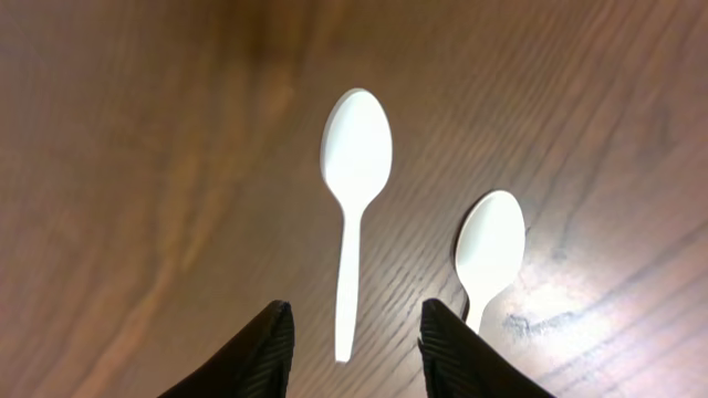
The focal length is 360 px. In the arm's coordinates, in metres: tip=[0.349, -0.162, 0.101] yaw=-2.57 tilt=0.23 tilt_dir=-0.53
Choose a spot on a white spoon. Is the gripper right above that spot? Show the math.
White spoon: at (357, 147)
Going straight down, the gripper lands at: (372, 214)
Error right in the image: about -0.009 m
Error up in the image: about 0.038 m
Image right, in the arm's axes = (cos(yaw), sin(yaw)) = (cos(-2.57), sin(-2.57)) = (-0.841, -0.541)
Image up, in the arm's axes = (-sin(yaw), cos(yaw)) = (0.541, -0.841)
Move = error right * image right + error up * image up = -0.009 * (-0.841, -0.541) + 0.038 * (0.541, -0.841) = (0.028, -0.027) m
New position = tip + move = (0.349, -0.162) + (0.028, -0.027) = (0.377, -0.189) m
Length of the move = sqrt(0.028^2 + (-0.027)^2) = 0.039 m
Lined up (within 0.02 m)? 0.039 >= 0.02, so no
